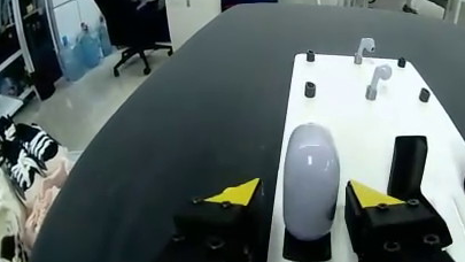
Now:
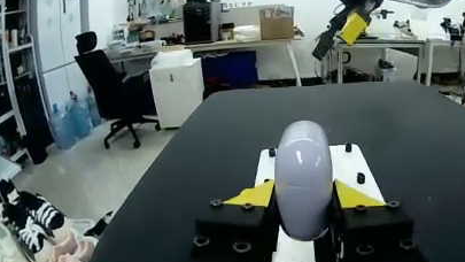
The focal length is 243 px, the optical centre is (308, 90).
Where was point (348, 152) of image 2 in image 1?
[399, 69]
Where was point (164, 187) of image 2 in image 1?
[168, 95]
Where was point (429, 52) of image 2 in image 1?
[457, 7]
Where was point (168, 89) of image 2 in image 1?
[183, 14]
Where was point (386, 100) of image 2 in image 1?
[427, 31]
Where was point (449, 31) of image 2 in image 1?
out of view
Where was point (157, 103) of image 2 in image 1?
[171, 30]
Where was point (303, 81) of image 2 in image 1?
hidden
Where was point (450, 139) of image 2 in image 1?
out of view
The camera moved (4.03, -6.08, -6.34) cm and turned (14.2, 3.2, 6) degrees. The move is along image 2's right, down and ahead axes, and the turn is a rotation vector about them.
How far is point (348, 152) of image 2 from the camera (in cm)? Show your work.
In image 1: (399, 69)
Lens distortion: too large to triangulate
Estimated depth ~ 37.2 cm
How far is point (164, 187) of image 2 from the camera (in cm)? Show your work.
In image 1: (168, 95)
Lens distortion: too large to triangulate
Estimated depth ~ 29.0 cm
